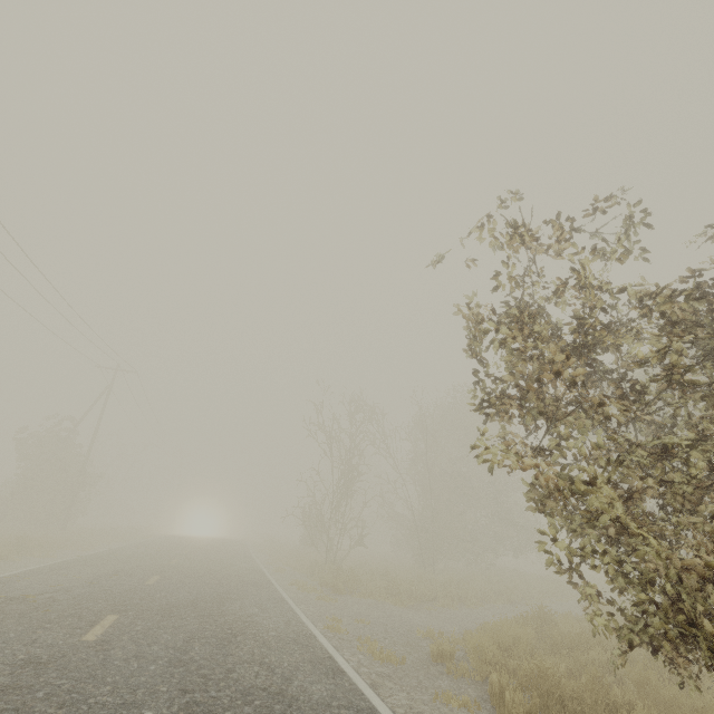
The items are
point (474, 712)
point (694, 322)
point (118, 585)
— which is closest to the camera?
point (694, 322)

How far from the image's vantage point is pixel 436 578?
1727 cm

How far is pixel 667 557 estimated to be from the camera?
2.61m

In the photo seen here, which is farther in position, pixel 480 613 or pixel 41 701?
pixel 480 613

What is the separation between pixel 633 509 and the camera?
10.8ft

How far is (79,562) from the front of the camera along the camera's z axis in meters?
12.1

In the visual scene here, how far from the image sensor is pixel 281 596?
33.1ft

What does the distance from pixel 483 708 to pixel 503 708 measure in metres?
0.27

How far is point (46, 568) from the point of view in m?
10.7

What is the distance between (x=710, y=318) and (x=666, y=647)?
3168 millimetres

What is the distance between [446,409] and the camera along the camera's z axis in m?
31.7

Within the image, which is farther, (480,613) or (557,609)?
(557,609)

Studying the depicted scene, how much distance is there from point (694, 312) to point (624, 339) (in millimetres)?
738

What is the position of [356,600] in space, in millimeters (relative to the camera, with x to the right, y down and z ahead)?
(-18, 7858, 11508)

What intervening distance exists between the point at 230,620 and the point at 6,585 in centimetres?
563

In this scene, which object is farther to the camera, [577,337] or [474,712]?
[474,712]

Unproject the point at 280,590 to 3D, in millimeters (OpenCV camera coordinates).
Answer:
(-2346, 7176, 10961)

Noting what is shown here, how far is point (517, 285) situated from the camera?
3.94m

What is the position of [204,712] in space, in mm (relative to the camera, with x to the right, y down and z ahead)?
(-1492, 3482, 3498)

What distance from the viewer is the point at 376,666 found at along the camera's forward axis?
5938mm

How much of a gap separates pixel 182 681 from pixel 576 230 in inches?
269

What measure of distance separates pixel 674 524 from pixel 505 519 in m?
24.4

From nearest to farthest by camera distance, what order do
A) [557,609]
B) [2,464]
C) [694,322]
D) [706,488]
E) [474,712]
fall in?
[694,322] < [706,488] < [474,712] < [557,609] < [2,464]
